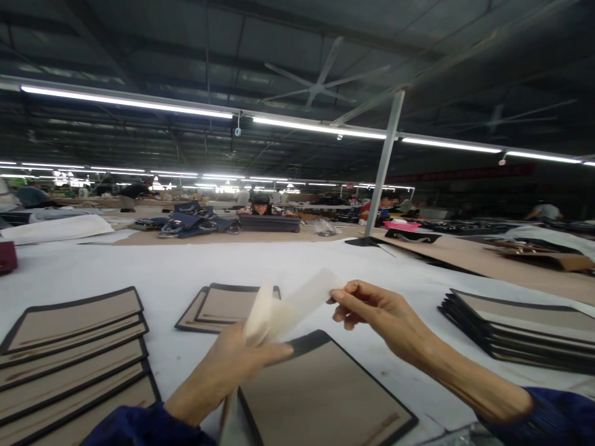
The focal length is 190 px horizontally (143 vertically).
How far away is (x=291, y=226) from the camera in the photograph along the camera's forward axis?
1.509 metres

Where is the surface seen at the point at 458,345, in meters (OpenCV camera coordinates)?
(0.290, 0.303, 0.419)

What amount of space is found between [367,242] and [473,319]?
2.422ft

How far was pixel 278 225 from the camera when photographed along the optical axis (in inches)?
58.03

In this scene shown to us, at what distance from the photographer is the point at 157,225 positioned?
3.949 feet

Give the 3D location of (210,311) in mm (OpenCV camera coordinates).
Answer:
(-185, 251, 377)

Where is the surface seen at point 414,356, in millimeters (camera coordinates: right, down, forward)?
(109, 171, 209)

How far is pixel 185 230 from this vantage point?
105.3cm

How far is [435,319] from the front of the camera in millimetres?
509

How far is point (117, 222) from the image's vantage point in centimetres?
104.8

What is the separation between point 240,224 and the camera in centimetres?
139.0

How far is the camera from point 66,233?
0.766m

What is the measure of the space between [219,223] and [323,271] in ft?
3.641

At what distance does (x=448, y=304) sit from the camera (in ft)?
1.765

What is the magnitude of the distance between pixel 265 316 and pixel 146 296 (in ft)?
1.156
